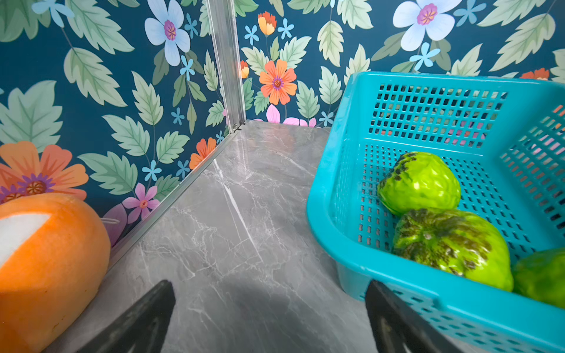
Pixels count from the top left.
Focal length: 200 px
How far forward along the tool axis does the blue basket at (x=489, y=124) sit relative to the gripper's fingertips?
~9.5 in
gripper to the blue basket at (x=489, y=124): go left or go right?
right
